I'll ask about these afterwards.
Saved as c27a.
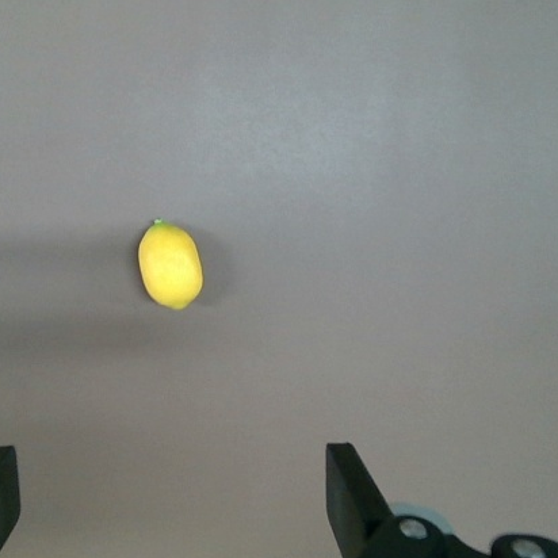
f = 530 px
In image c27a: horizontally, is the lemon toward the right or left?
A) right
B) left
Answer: B
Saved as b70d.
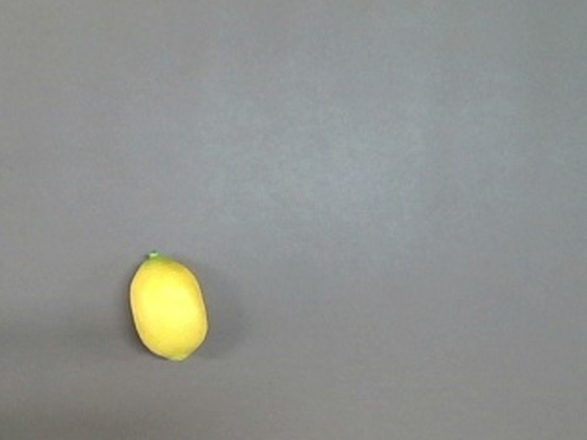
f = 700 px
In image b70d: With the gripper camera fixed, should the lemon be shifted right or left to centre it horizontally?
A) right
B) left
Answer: A
